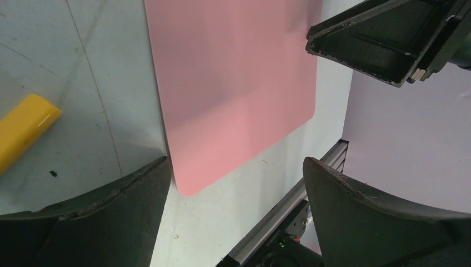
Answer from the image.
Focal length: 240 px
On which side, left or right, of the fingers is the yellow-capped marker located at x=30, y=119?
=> left
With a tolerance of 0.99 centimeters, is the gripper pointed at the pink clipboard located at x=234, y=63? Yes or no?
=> no
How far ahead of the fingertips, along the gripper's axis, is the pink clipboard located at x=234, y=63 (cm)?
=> 7.1 centimeters
